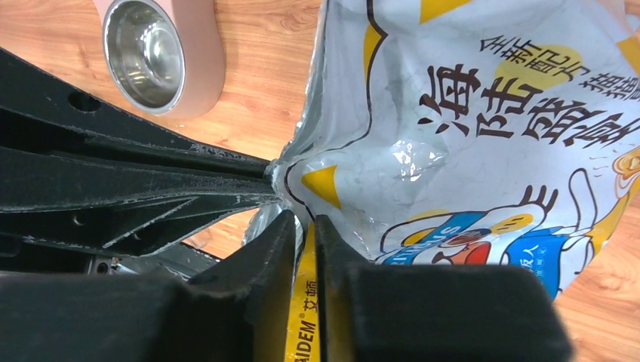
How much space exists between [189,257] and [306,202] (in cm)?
50.0

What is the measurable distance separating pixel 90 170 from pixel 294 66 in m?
0.29

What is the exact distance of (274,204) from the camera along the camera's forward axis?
6.20 inches

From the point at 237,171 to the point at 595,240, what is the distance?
8.14 inches

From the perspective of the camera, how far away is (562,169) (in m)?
0.15

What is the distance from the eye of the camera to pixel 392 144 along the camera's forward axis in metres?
0.13

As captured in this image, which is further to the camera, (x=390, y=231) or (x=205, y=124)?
(x=205, y=124)

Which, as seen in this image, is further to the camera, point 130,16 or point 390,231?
point 130,16

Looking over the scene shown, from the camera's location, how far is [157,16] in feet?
1.25

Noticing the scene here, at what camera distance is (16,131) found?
4.00 inches

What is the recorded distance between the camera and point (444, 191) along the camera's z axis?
0.14 metres

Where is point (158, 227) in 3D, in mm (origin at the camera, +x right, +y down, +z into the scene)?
(-75, 23, 153)

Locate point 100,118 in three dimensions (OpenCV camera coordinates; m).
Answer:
(-0.075, -0.021, 0.112)

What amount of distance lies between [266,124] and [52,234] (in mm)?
305

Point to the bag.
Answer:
[483, 113]

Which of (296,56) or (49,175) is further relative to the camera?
(296,56)

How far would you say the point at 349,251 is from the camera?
9.5 centimetres

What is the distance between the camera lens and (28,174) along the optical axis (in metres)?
0.09
